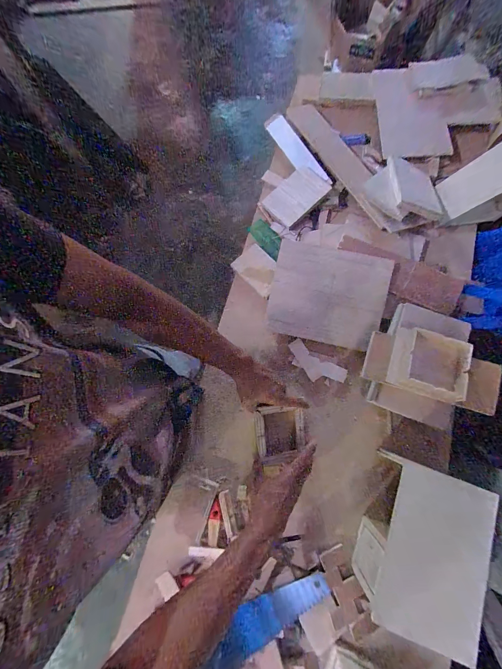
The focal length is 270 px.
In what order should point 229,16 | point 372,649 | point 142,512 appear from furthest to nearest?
point 372,649
point 229,16
point 142,512

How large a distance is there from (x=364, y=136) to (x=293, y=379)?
2.173 feet

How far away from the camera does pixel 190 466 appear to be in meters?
0.558

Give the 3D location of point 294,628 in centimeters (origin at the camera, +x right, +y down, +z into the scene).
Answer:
(7.6, 51.7, 48.2)

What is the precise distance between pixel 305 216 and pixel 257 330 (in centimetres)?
30.1

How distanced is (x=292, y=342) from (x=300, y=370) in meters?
0.065

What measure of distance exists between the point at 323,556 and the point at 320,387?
0.309 meters

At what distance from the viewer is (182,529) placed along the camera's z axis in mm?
527

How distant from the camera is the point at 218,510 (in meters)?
0.535

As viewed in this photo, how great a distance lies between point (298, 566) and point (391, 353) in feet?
1.422

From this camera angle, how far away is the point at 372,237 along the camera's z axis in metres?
0.621

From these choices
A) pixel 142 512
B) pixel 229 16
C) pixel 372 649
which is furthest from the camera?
pixel 372 649

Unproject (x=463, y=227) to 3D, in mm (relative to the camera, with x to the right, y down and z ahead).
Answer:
(498, -250, 640)

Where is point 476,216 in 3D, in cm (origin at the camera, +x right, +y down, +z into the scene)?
(51.1, -26.7, 62.0)

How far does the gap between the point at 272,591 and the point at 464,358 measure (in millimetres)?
530

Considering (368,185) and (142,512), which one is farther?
(368,185)

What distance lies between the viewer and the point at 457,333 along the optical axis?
540 millimetres

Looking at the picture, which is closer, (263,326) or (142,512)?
(142,512)

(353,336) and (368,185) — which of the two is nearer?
(353,336)

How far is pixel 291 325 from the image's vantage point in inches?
23.90

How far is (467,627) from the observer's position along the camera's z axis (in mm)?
361

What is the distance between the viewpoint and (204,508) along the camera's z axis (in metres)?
0.539

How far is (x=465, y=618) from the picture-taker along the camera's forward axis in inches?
14.38
